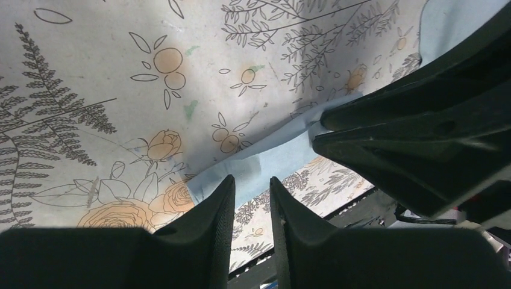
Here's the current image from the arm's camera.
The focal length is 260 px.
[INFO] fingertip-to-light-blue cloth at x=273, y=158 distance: 1 inch
